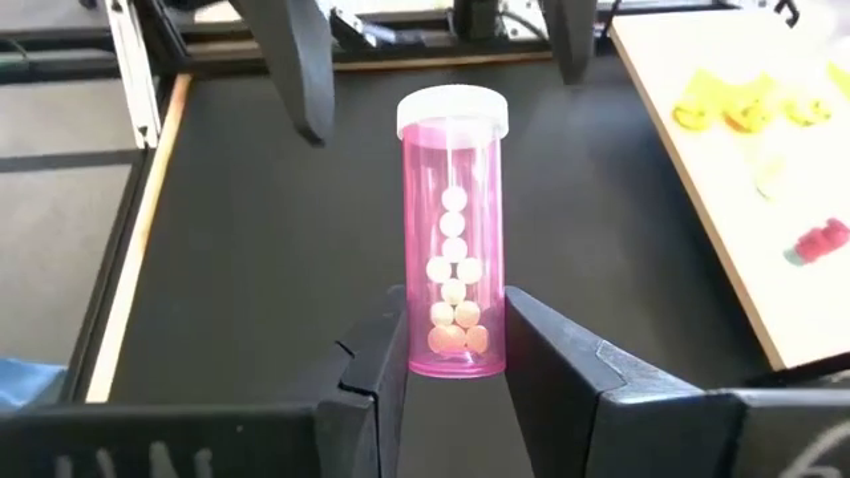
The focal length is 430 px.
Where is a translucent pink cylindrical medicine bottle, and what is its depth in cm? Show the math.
Position in the image: (453, 114)
Opposite edges: (452, 85), (452, 377)
Size in pixels = 377 - 85 = 292 px
True size ~ 6.4 cm
Depth = focal length * true size / size in pixels = 430 * 6.4 / 292 = 9.4 cm
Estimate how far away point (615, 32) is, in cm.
48.1
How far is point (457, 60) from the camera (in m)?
0.53
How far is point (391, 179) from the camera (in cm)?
43.3
